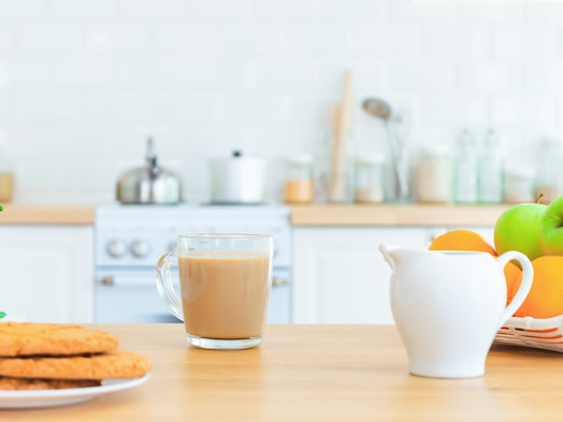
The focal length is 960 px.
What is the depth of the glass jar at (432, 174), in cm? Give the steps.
Endpoints: (434, 145), (434, 203)
True size ≈ 20.8 cm
Size in pixels = 203 - 145 = 58 px
Depth = focal length · true size / size in pixels = 960 · 20.8 / 58 = 344.3 cm
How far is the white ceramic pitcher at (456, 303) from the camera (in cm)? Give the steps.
Endpoints: (389, 286), (531, 286)
True size ≈ 13.2 cm
Size in pixels = 531 - 389 = 142 px
Depth = focal length · true size / size in pixels = 960 · 13.2 / 142 = 89.2 cm
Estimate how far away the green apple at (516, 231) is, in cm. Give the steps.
Endpoints: (530, 203), (530, 259)
True size ≈ 6.7 cm
Size in pixels = 259 - 203 = 56 px
Depth = focal length · true size / size in pixels = 960 · 6.7 / 56 = 114.9 cm
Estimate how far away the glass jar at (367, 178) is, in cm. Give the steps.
Endpoints: (369, 154), (369, 202)
True size ≈ 17.8 cm
Size in pixels = 202 - 154 = 48 px
Depth = focal length · true size / size in pixels = 960 · 17.8 / 48 = 356.0 cm
